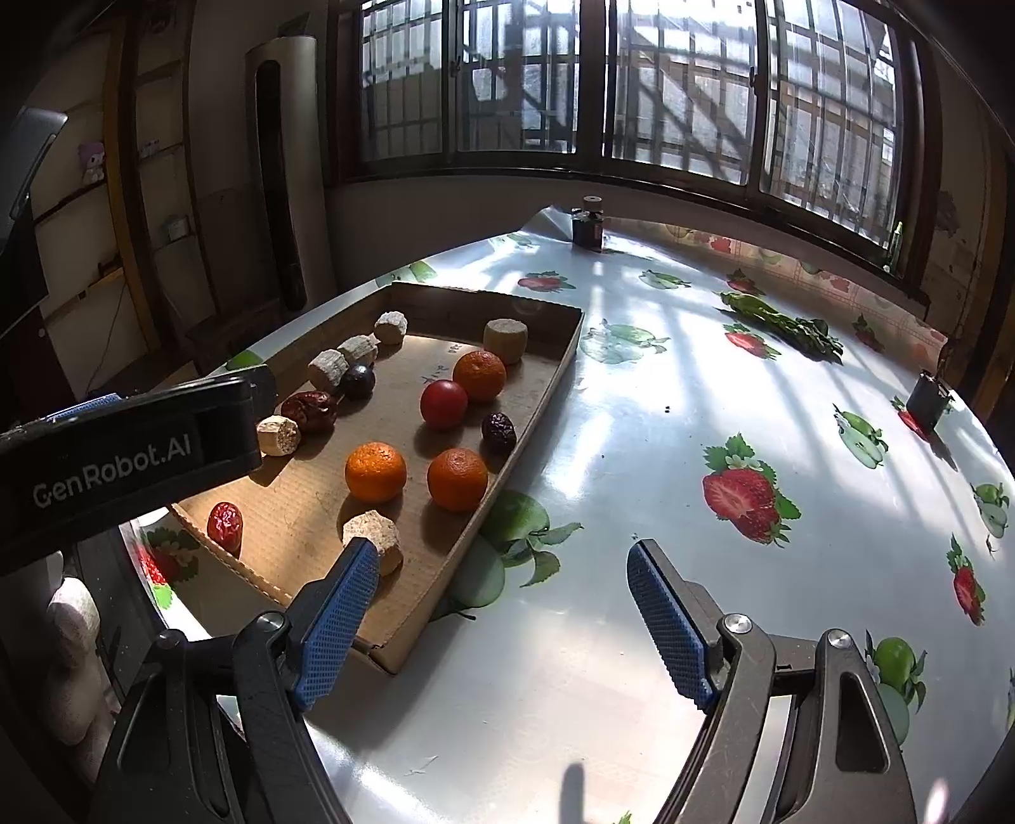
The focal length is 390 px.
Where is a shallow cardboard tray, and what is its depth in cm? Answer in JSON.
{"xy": [297, 502], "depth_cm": 20.0}
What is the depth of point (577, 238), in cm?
64.0
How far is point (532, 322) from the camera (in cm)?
33.5
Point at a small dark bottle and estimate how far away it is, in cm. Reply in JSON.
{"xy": [587, 221], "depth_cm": 60.6}
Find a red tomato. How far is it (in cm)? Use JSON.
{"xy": [442, 402], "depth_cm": 23.3}
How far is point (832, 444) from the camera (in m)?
0.243
